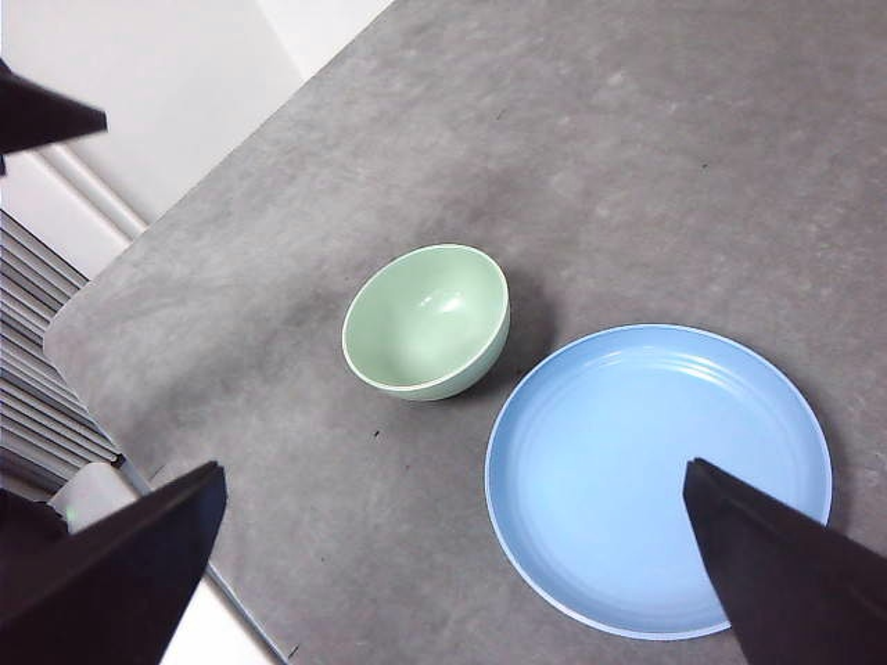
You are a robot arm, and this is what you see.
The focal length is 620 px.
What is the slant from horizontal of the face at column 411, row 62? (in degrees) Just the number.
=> 0
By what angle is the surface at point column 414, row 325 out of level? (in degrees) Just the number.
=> 16
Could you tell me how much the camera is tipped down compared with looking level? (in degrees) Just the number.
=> 49
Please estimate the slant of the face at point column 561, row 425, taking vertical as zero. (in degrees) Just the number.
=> 85
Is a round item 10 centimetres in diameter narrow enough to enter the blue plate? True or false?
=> true
